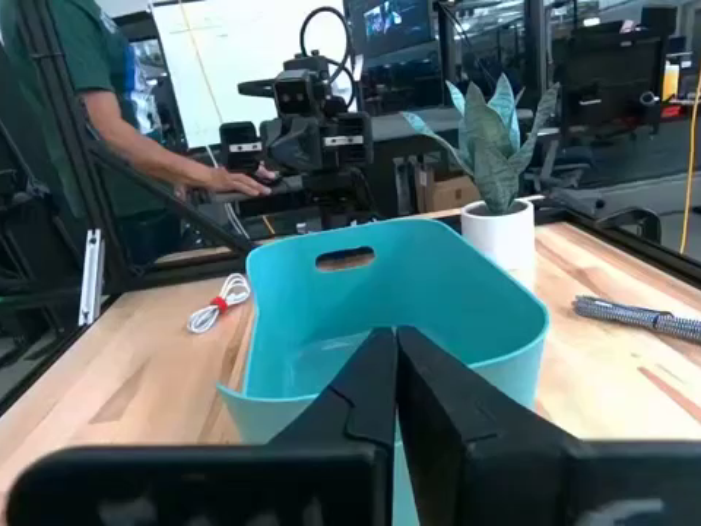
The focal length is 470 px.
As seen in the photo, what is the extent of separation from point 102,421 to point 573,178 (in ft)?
11.769

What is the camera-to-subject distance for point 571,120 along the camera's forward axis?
7.379ft

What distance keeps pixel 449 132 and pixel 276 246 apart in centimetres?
74.5

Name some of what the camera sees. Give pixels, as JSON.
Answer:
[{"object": "red band", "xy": [218, 304]}]

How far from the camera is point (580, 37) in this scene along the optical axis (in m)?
2.093

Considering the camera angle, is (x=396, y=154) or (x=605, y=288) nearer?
(x=605, y=288)

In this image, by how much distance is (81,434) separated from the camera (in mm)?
420

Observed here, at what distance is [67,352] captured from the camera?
580 millimetres

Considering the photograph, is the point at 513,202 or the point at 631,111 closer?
the point at 513,202

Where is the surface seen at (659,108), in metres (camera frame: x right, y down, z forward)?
(1.433, -0.715, 2.163)

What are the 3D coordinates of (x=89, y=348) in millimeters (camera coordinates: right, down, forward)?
(-324, 106, 584)

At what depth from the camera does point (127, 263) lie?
756 millimetres

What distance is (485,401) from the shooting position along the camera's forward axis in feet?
0.225

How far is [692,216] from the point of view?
3114mm

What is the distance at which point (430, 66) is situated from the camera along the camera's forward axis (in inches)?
51.63

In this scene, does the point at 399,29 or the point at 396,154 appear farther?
the point at 399,29

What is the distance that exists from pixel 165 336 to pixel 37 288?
36.8cm

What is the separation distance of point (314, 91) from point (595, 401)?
44.1cm
